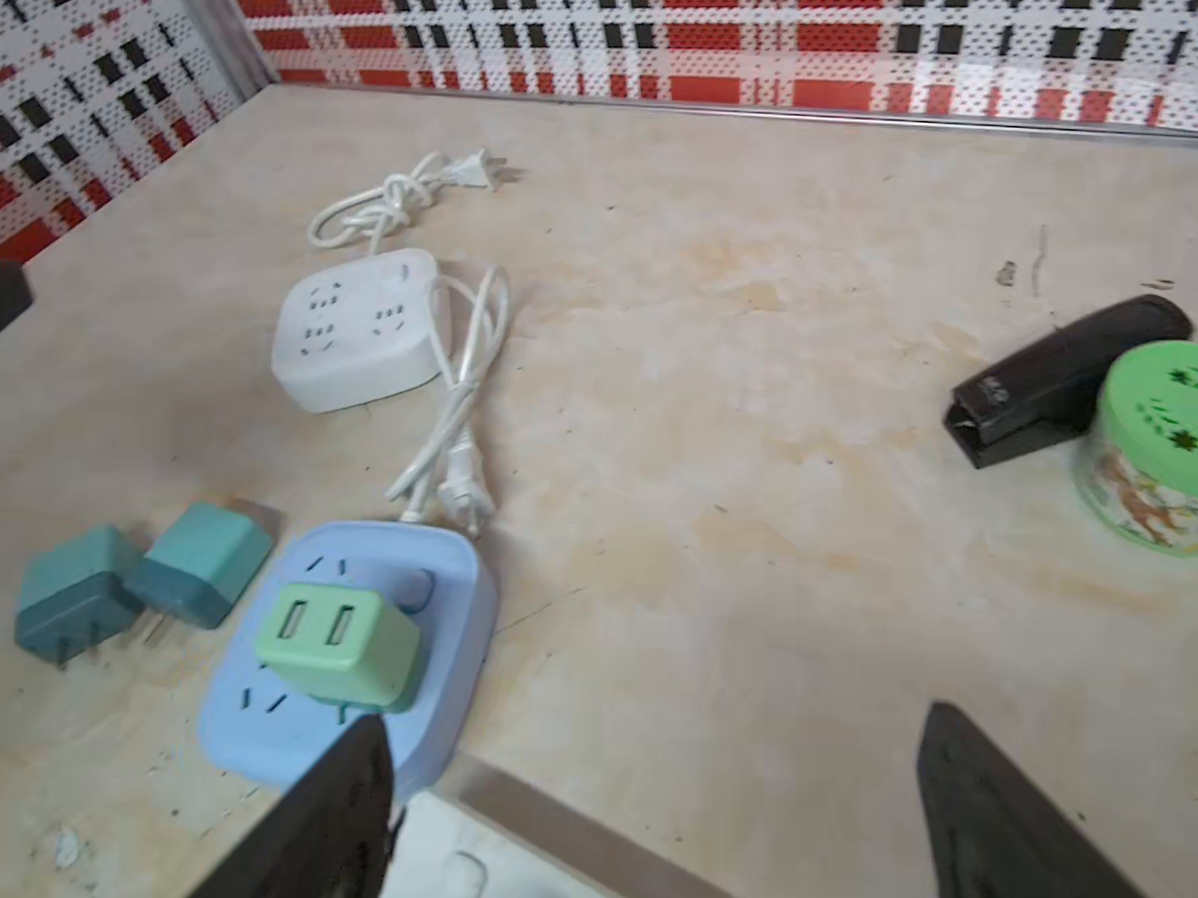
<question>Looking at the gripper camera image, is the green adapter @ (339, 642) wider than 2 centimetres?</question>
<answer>Yep</answer>
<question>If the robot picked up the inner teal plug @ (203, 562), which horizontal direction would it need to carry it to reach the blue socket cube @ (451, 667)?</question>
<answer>right</answer>
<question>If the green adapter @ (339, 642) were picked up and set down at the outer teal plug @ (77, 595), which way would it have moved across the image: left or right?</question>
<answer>left</answer>
